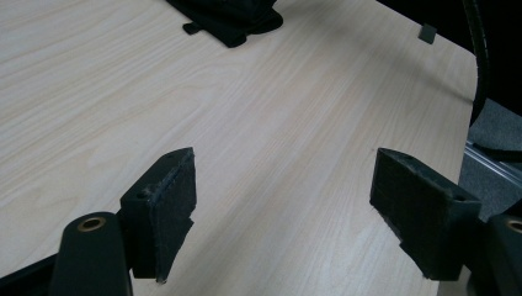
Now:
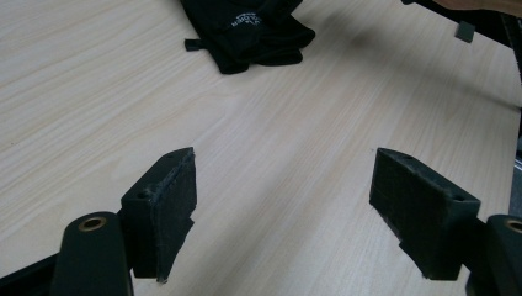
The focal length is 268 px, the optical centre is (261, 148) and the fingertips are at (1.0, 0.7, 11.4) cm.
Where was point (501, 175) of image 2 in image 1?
[452, 163]
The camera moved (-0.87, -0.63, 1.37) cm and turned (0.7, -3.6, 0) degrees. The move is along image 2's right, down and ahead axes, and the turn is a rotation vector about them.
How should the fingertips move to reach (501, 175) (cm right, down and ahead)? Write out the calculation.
Same point in image 1: (452, 163)
Lens distortion: small
Corrected for the turn = (452, 163) rotated by (-0.7, 3.6, 0) degrees = (479, 167)
Disparity in x = 479 - 501 = -22 px
Pixels from centre = 479 - 261 = 218 px
Depth = (focal length * move right - pixels from centre * move ahead) / disparity = (268 * (-0.87) - 218 * 1.37) / (-22) = (-233.16 - 298.66) / (-22) = -531.82 / (-22) = 24.2 cm
Right of the camera: about 21.9 cm
Down from the camera: about 2.5 cm
From the fingertips = (right, down, depth) - fingertips = (21.9, 2.5, 24.2) - (1.0, 0.7, 11.4) = (20.9, 1.8, 12.8) cm
Is that point where the fingertips would close? no
